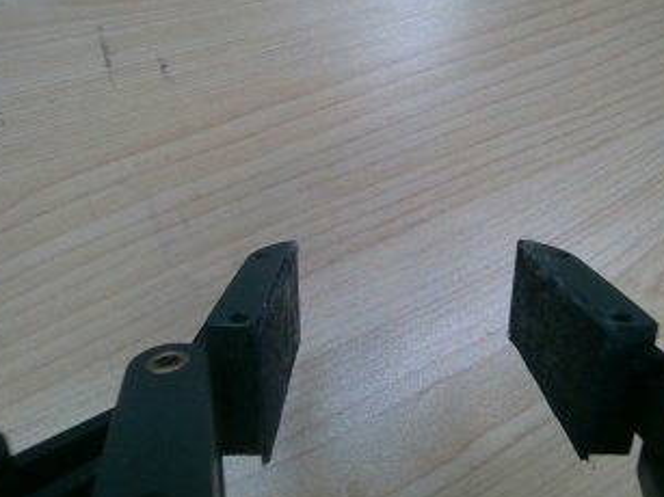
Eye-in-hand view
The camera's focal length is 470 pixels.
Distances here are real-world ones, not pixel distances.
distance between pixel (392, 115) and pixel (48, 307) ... 5.3 inches
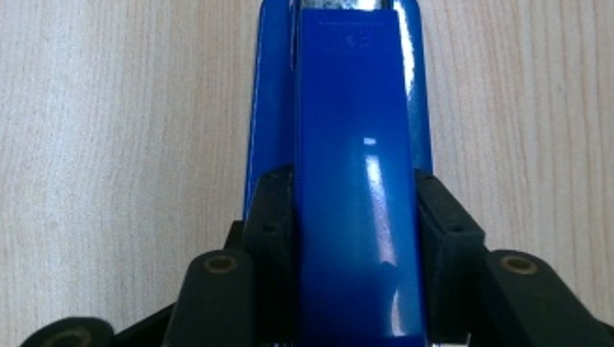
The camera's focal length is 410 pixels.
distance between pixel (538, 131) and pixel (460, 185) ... 1.2 inches
